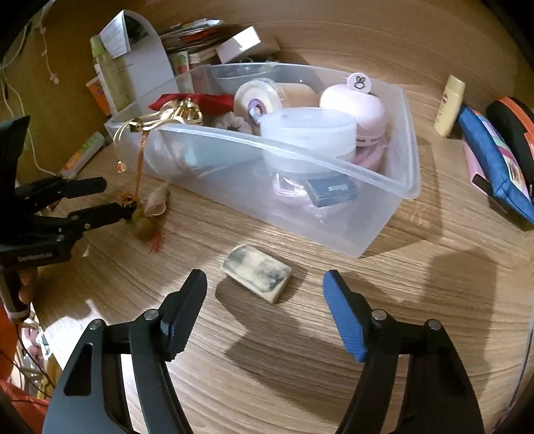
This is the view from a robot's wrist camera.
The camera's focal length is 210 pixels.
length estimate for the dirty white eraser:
4 cm
